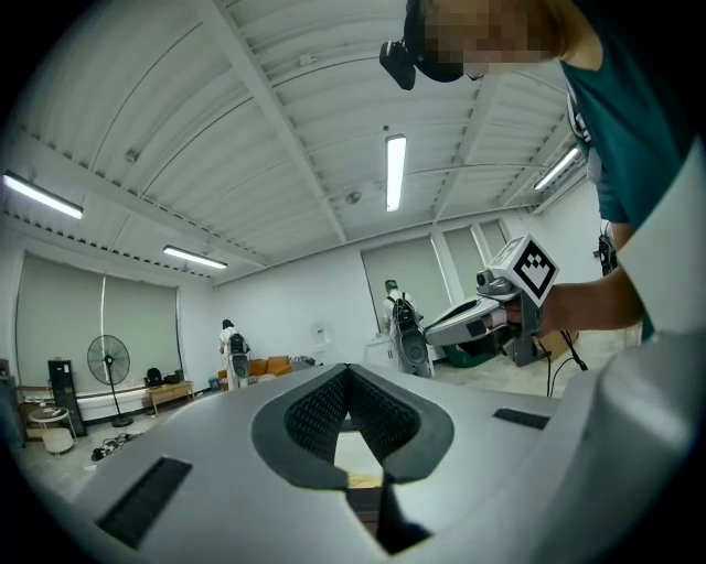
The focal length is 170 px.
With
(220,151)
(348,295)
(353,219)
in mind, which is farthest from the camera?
(348,295)

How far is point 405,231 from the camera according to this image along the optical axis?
3533mm

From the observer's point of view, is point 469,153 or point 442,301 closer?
point 469,153

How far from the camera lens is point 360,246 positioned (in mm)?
3613

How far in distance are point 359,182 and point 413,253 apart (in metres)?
2.06

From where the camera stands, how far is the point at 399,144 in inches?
48.42

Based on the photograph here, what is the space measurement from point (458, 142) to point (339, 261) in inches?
116.82

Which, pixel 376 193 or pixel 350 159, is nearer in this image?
pixel 350 159

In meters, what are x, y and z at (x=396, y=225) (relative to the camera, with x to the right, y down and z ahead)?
(0.935, -1.175, 3.290)

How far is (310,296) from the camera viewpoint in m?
3.57

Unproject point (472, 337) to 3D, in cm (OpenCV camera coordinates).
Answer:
(15.2, 7.0, 17.6)

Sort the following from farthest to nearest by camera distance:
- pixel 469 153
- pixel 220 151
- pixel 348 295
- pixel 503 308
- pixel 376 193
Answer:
pixel 348 295
pixel 376 193
pixel 469 153
pixel 220 151
pixel 503 308

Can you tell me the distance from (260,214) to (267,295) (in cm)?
214.7

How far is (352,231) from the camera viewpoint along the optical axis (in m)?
3.42

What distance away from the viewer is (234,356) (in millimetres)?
2537

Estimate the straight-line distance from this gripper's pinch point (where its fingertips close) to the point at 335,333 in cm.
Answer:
339.8

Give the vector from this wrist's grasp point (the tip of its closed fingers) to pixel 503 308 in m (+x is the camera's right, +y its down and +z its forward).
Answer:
(0.176, -0.020, 0.049)

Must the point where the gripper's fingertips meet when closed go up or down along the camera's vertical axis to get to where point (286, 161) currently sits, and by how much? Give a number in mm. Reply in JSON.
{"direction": "up", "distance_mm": 1359}

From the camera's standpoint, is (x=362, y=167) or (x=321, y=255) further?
(x=321, y=255)

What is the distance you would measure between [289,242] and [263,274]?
125.9 cm

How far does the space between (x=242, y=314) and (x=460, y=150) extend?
5.42m

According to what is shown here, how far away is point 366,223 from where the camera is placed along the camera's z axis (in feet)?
10.69

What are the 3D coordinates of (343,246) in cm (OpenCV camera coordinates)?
(-17.4, -79.7, 366.9)

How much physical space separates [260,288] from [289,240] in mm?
1530

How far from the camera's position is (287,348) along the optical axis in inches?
135.35

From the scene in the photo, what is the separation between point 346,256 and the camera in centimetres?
361.6

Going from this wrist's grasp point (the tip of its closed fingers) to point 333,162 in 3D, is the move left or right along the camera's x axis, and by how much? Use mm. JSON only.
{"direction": "left", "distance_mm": 212}
